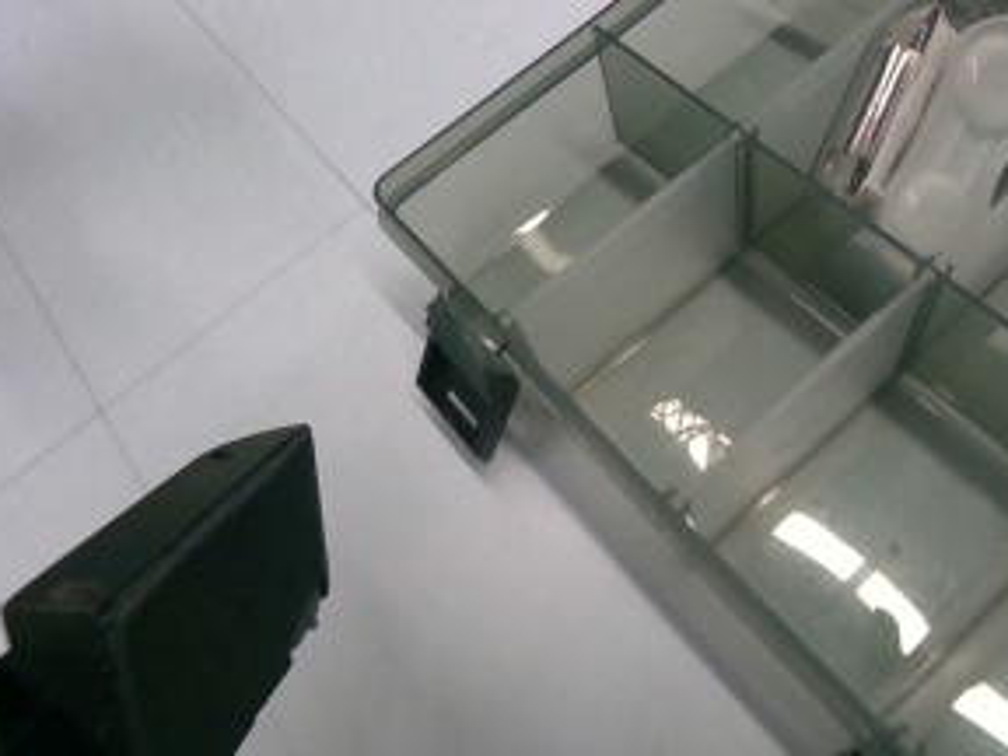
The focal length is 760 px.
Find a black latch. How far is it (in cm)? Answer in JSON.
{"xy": [467, 400], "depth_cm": 17.1}
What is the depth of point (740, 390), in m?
0.175
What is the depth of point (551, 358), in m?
0.164
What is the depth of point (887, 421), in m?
0.165
